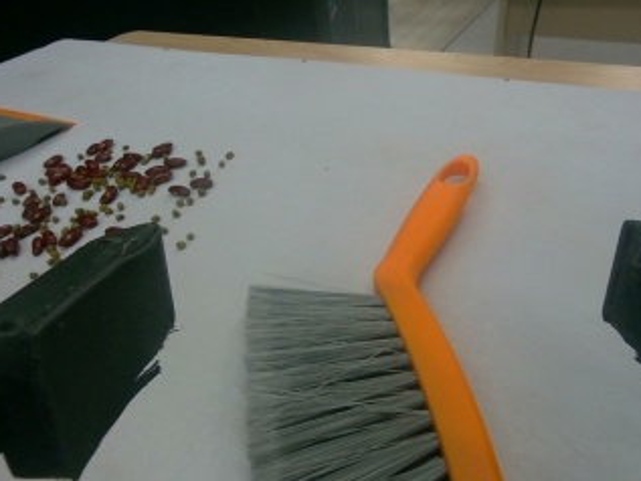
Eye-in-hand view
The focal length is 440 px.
Who is nearer to the camera, the orange-handled brush at 433,241 or the beans at 63,201? Format: JSON
Answer:
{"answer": "orange-handled brush"}
Give the depth of the spot at 207,382 relative to the camera. I need it in mm. Format: JSON
Answer:
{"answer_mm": 185}
how much behind the spot at 318,126 is the spot at 23,114
I need it in mm. Format: JSON
Answer:
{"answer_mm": 94}
Does the spot at 92,81 lie farther from the camera than the spot at 405,205? Format: JSON
Answer:
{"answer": true}
Give me the direct distance from the orange-handled brush at 433,241 to the beans at 63,201. I need it in mm. Format: JSON
Answer:
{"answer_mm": 247}
